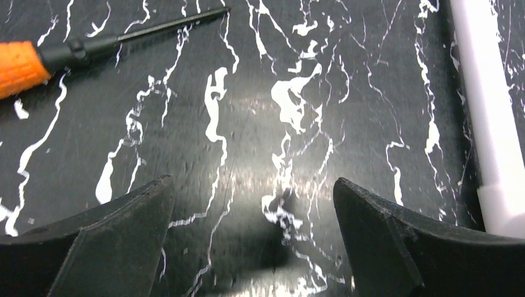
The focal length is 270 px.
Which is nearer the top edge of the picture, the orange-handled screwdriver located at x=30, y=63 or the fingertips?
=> The orange-handled screwdriver located at x=30, y=63 is nearer the top of the picture than the fingertips.
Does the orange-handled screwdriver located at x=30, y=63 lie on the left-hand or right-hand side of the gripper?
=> For the orange-handled screwdriver located at x=30, y=63, it's left.
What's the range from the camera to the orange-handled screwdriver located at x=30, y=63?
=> Its depth is about 14.1 centimetres.
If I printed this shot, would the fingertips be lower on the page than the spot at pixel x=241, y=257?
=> No.
